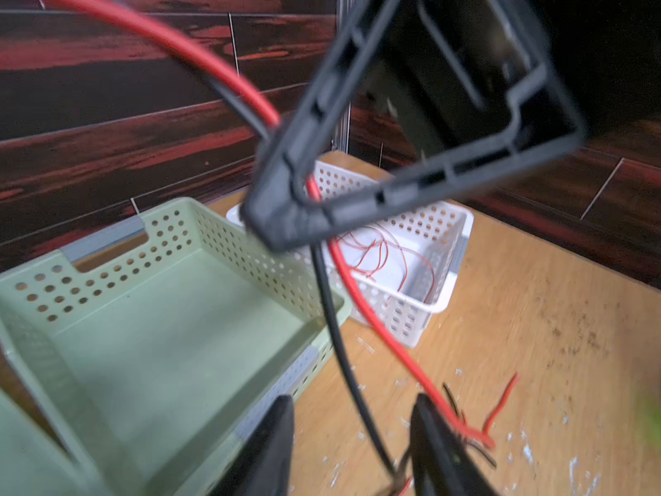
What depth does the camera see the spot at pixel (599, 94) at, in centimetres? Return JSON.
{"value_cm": 5.7}
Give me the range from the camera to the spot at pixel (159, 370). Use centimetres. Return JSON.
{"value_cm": 30.7}
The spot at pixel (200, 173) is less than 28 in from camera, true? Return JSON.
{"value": true}
